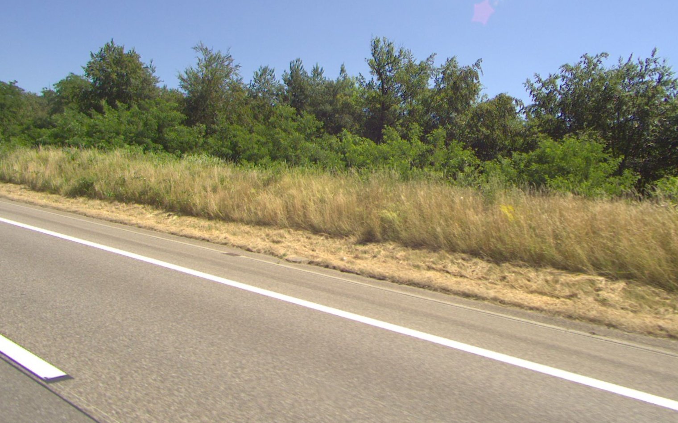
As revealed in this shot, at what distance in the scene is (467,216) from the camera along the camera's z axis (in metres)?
12.3

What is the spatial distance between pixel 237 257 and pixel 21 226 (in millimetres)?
5959

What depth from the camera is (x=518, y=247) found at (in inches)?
435

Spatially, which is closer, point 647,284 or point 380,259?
point 647,284

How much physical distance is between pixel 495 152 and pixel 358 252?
79.6ft

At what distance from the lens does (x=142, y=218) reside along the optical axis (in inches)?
704

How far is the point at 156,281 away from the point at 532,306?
7.06 metres

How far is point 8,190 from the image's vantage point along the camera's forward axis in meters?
25.5

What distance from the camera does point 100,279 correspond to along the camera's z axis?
7042 millimetres

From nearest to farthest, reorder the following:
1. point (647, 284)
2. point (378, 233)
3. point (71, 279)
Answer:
point (71, 279)
point (647, 284)
point (378, 233)

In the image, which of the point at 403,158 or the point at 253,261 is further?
the point at 403,158

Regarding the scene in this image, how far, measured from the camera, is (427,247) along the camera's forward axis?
12.1 m

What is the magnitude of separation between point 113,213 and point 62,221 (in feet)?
12.0

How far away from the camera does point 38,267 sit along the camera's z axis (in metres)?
7.35

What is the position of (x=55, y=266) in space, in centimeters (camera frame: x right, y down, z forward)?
(-471, 88, 765)

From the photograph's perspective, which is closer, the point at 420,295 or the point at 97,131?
the point at 420,295

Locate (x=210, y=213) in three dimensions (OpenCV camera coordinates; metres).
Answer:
(-4.96, 0.07, 17.48)

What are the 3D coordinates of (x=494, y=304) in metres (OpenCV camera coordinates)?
(3.22, 1.86, 8.93)

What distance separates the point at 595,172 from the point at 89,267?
22231mm

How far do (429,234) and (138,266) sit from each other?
739cm

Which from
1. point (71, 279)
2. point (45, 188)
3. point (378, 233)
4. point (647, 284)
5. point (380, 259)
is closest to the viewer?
point (71, 279)

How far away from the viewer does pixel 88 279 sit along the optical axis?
6920 mm

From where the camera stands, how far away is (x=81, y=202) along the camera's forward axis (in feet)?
70.9
